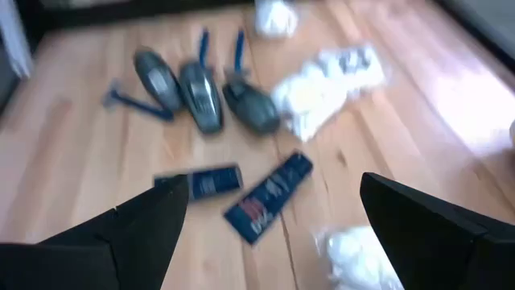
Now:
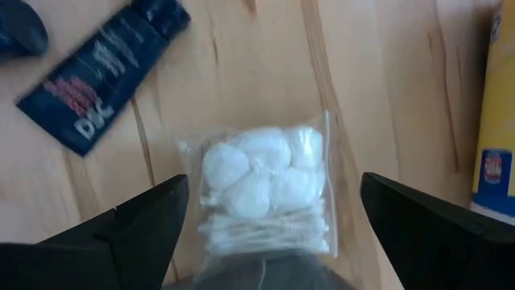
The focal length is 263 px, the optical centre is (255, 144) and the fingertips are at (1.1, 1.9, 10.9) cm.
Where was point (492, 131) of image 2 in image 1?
out of view
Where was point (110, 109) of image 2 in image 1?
[271, 214]
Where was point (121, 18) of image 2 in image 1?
[282, 167]
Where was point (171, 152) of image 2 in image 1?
[303, 244]
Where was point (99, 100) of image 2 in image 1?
[265, 210]
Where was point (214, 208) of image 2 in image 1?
[339, 280]
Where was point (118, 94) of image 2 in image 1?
[276, 206]
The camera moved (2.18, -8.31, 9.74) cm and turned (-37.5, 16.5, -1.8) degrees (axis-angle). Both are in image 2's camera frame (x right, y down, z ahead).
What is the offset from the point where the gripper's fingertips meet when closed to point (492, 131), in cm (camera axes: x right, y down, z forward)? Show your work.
Same point in image 1: out of view, so can't triangulate
Estimated depth ≈ 17.7 cm
Right of the camera ≈ 16.2 cm
Down from the camera ≈ -0.8 cm
Offset = (right, down, depth) - fingertips = (16.2, -0.8, 17.7) - (1.1, 1.9, 10.9) = (15.1, -2.7, 6.8) cm
Between the fingers? no
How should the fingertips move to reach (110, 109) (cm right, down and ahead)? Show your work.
Same point in image 1: (271, 214)
Lens distortion: small
With the camera's turn undone = (271, 214) rotated by (37.5, -16.5, 1.8) degrees = (191, 32)
Shift in x = 191 - 110 = 81 px
Pixels from centre = 191 - 255 = -64 px
Depth = (focal length * move right - pixels from centre * move ahead) / shift = (263 * 2.18 - (-64) * 9.74) / 81 = (573.34 - (-623.36)) / 81 = 1196.7 / 81 = 14.8 cm
Right of the camera = (x - centre x) * depth / focal length = (110 - 255) * 14.8 / 263 = -8.2 cm
Down from the camera = (y - centre y) * depth / focal length = (109 - 144) * 14.8 / 263 = -2.0 cm
Offset = (right, down, depth) - fingertips = (-8.2, -2.0, 14.8) - (1.1, 1.9, 10.9) = (-9.3, -3.9, 3.9) cm
Between the fingers? no
